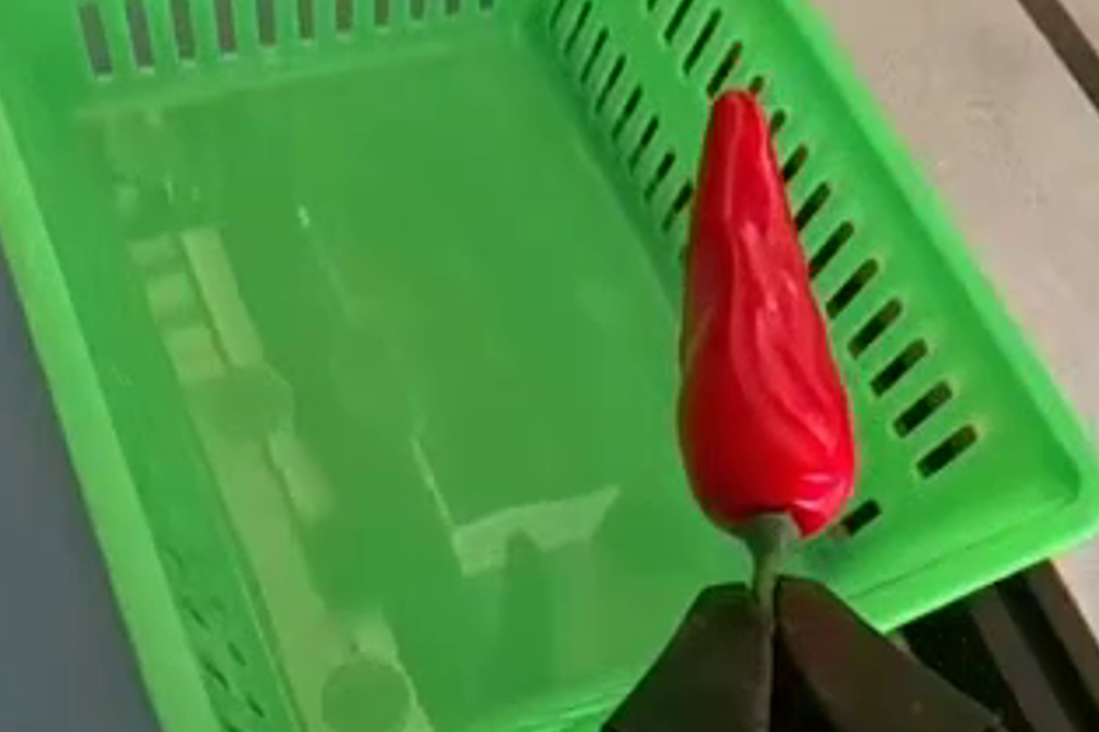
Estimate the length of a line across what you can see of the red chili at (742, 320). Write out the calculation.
Physical size ~ 1.4 cm
Edge pixels: (682, 335), (815, 302)
Apparent size = sqrt((815 - 682)**2 + (335 - 302)**2) = 137 px
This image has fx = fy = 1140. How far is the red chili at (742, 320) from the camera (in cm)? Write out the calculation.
Distance = focal length * physical size / apparent size = 1140 * 1.4 / 137 = 11.6 cm
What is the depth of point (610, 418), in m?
0.196
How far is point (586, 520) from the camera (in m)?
0.186
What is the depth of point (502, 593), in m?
0.177
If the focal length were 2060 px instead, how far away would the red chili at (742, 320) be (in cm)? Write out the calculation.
Distance = focal length * physical size / apparent size = 2060 * 1.4 / 137 = 21.1 cm
